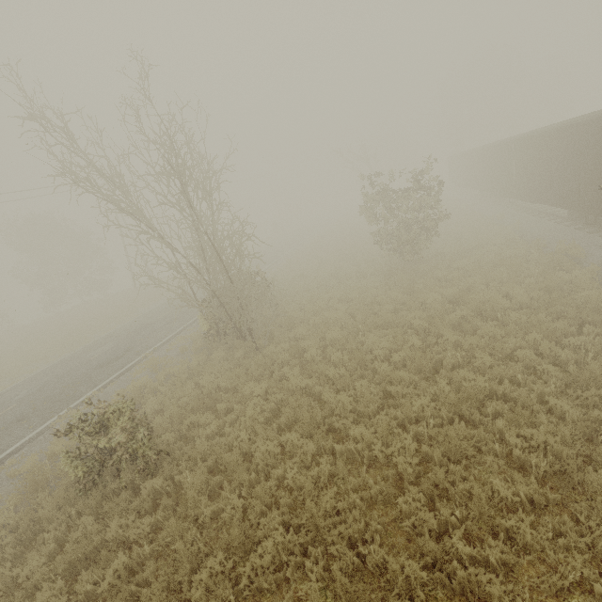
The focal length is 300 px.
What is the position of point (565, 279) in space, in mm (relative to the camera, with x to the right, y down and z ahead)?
(9683, -774, 11008)

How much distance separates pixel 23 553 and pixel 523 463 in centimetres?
1039

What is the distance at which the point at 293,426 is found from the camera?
807 cm

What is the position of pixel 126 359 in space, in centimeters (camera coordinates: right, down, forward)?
(-867, 292, 1495)

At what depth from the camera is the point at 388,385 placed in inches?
302

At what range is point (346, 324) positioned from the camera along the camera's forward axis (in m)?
12.4

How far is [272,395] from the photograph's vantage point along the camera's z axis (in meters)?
8.82

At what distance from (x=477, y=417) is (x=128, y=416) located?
8.25 m

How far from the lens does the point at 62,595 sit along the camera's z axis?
5055 millimetres

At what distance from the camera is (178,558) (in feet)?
18.4

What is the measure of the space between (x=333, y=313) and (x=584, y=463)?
8687 millimetres

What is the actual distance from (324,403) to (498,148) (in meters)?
24.0

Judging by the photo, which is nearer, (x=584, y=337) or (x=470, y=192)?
(x=584, y=337)

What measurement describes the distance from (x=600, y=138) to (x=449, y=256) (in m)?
7.50

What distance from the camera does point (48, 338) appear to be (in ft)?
77.5

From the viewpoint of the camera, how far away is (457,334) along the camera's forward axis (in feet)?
31.4

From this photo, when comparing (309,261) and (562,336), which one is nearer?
(562,336)

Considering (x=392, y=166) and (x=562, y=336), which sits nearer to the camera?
(x=562, y=336)

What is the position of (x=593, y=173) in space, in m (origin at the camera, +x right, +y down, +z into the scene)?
(11.65, -5.08, 12.01)

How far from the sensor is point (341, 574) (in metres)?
4.46

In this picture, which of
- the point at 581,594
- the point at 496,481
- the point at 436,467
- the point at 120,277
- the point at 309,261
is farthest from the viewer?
the point at 120,277

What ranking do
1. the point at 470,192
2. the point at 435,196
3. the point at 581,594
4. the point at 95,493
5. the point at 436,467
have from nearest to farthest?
the point at 581,594 → the point at 436,467 → the point at 95,493 → the point at 435,196 → the point at 470,192
